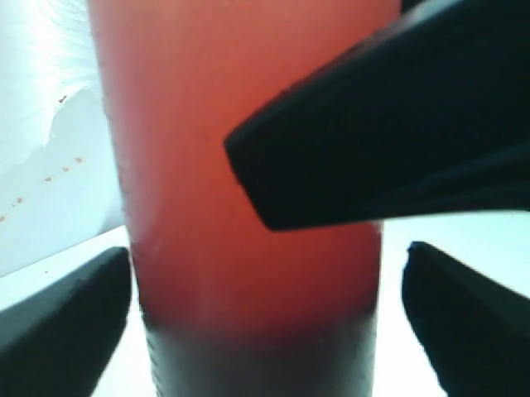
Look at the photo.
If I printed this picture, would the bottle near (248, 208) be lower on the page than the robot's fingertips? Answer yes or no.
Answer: no
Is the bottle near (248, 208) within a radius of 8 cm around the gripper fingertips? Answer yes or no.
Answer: yes
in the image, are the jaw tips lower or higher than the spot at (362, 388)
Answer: higher
